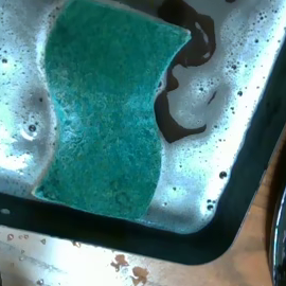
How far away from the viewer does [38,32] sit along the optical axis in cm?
19.1

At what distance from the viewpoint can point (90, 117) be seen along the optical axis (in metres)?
0.186

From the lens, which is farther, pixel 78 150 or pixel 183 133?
pixel 183 133

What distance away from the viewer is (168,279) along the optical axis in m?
0.261

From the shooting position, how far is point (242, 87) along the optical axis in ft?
0.715

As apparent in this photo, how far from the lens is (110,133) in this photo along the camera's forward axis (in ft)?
0.622

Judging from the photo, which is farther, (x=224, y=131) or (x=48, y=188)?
(x=224, y=131)

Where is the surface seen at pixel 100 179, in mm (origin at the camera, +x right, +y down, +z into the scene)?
(-24, 21, 195)

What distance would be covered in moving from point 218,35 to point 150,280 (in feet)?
0.593

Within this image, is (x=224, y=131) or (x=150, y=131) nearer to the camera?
(x=150, y=131)

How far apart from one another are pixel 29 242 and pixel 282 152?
18.8cm

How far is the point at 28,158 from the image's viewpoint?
209 millimetres

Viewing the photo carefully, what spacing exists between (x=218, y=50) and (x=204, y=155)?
6.7cm

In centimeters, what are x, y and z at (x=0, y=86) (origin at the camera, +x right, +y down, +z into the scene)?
(-8.1, -3.2, 19.5)

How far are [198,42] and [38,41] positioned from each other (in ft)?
0.304

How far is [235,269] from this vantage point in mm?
268

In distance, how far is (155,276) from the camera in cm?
25.8

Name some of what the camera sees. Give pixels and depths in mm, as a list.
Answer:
- sponge (105,106): 185 mm
